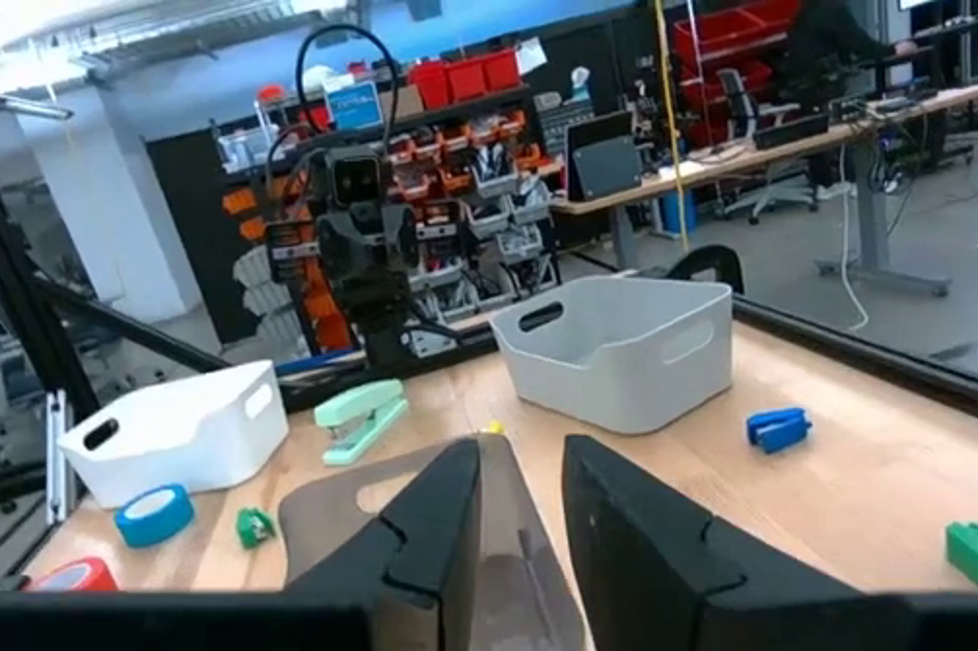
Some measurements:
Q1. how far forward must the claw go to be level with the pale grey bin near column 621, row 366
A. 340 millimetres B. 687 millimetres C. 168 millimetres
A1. A

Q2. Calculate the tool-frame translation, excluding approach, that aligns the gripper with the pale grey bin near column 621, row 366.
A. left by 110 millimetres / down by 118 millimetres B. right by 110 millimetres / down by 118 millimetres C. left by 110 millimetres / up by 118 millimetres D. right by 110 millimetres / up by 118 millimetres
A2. B

